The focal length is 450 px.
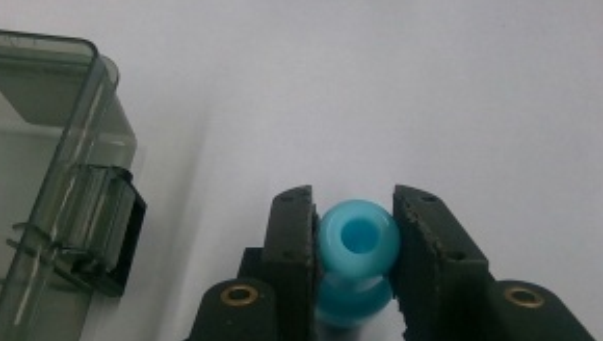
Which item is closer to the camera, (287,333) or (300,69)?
(287,333)

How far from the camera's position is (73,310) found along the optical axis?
10.6cm

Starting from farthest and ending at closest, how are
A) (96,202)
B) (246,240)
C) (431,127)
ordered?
(431,127) > (246,240) > (96,202)

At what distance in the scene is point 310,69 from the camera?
6.44 inches

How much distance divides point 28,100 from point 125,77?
35 mm

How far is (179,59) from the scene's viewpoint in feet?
0.532

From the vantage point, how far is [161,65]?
16.0 centimetres

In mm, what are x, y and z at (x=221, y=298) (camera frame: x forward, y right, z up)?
(67, -12, -19)

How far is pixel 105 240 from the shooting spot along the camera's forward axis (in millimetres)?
101

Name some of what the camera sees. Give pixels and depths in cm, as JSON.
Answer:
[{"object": "blue spool", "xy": [354, 258], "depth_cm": 7.9}]

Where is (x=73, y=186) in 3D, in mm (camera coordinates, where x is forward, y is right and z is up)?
(96, -48, -3)

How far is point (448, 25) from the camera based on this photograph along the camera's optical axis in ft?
0.585

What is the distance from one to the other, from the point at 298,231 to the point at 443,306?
0.029m

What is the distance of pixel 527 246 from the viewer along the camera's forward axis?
0.135m

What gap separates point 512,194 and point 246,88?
0.096 m

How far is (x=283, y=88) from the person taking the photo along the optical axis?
0.159 m

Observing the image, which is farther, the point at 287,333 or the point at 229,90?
the point at 229,90

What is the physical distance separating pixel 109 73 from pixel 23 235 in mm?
45
